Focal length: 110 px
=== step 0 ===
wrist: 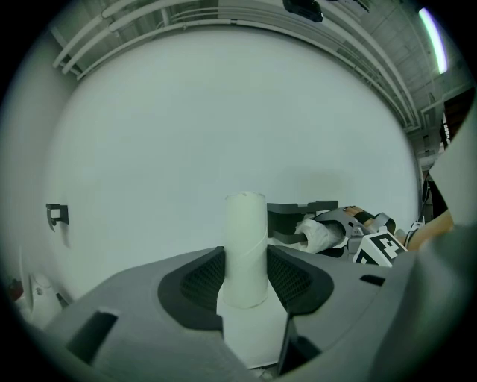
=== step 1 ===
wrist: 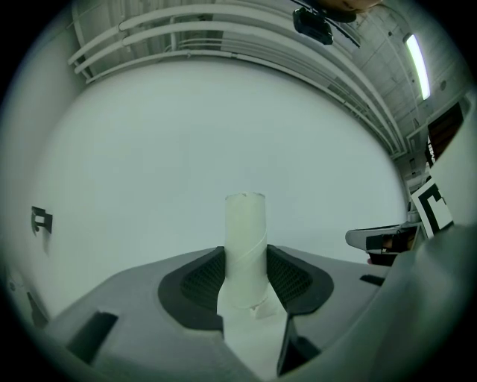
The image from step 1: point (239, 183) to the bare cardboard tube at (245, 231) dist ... 25.1cm
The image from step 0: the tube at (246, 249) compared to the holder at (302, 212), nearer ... the tube
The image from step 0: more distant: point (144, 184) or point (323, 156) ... point (323, 156)
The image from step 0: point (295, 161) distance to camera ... 31.5cm
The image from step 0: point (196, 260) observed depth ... 7.4cm
